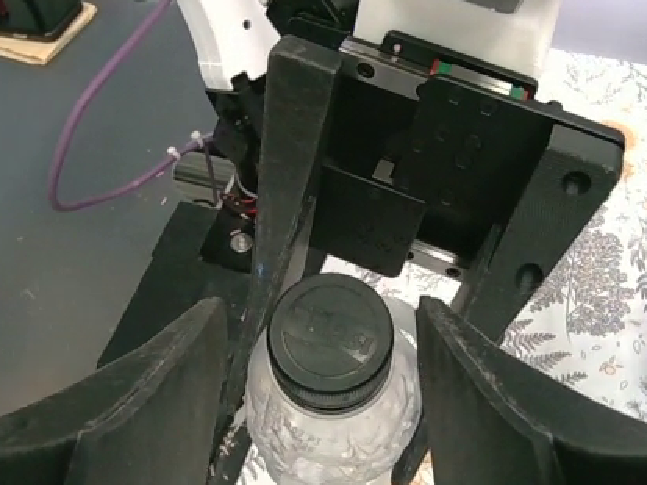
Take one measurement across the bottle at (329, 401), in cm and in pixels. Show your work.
Actual size ≈ 4.9 cm
Endpoints: (249, 371), (411, 433)
Apparent size = √((411 - 249)² + (433 - 371)²) = 173 px
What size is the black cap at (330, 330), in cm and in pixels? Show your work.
Actual size ≈ 3.1 cm
Endpoints: (330, 274), (330, 410)
Apparent size = 410 - 274 = 136 px
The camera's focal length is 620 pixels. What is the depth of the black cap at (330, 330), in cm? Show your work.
Distance from the camera = focal length × actual size / apparent size = 620 × 3.1 / 136 = 14.1 cm
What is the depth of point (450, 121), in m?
0.19
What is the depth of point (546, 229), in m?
0.18
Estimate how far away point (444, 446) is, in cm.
10.7
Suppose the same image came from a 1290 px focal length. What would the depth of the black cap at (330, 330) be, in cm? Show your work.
Distance from the camera = focal length × actual size / apparent size = 1290 × 3.1 / 136 = 29.4 cm
